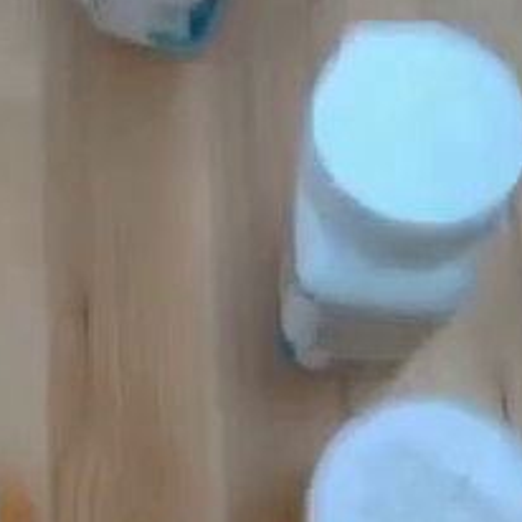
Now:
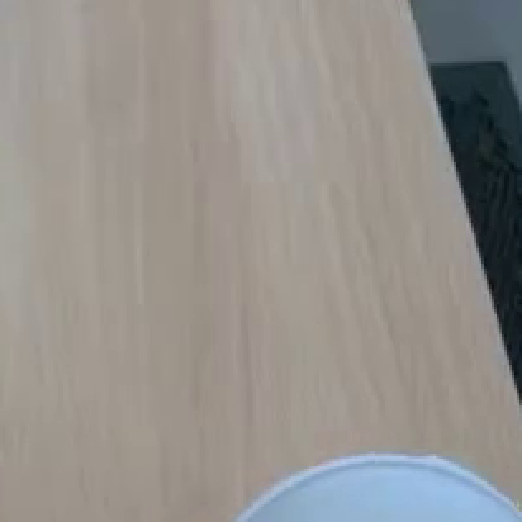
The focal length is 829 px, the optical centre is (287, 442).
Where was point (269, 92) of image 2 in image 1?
out of view
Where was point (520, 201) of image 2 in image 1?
out of view
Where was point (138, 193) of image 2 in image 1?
out of view
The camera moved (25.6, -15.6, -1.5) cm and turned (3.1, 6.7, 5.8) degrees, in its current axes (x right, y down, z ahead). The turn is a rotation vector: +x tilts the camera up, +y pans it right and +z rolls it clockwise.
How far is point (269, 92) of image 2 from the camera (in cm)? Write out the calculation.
Same point in image 1: out of view, so can't triangulate
Estimated depth ≈ 19.3 cm
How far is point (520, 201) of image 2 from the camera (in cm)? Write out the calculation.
Same point in image 1: out of view, so can't triangulate
Estimated depth ≈ 64.0 cm
